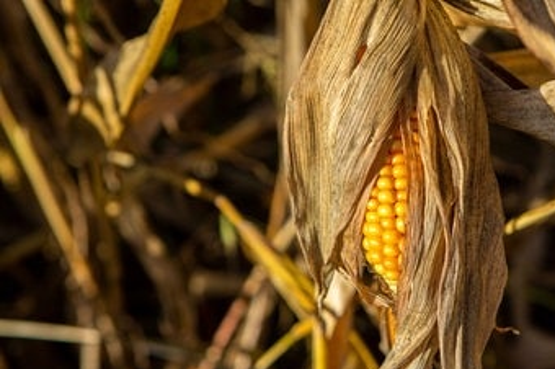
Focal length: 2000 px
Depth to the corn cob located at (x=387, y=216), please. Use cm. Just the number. 128.7
